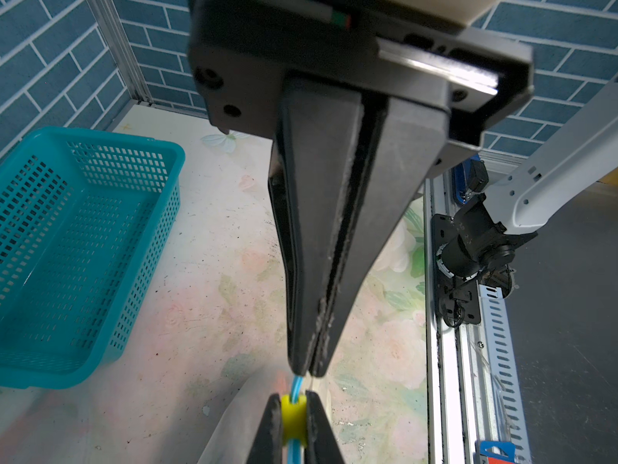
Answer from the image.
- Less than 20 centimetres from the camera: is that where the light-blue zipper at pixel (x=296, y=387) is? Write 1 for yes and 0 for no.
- 1
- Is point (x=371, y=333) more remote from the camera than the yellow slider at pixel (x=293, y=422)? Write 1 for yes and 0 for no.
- 1
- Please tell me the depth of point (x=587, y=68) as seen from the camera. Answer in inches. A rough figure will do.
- Somewhere near 21 inches.
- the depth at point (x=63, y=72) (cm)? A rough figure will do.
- That's 49 centimetres.
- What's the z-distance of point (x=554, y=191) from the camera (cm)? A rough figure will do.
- Roughly 31 centimetres from the viewpoint.
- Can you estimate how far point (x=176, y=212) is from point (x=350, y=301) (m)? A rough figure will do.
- ~0.47 metres
